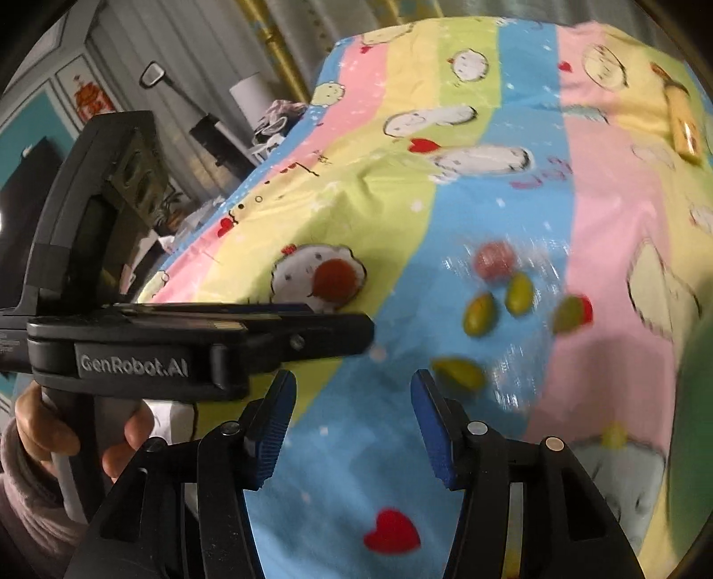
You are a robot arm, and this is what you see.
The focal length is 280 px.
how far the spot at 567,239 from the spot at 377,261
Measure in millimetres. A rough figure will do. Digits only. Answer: 155
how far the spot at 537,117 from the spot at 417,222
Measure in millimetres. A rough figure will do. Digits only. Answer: 331
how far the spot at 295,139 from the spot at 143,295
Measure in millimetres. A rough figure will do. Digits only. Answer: 427
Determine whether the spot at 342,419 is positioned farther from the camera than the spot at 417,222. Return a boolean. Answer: false
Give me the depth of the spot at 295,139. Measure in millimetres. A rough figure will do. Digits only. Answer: 500
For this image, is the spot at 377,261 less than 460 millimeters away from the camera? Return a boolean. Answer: true
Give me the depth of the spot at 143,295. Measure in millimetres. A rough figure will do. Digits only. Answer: 348
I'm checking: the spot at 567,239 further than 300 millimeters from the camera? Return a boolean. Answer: false
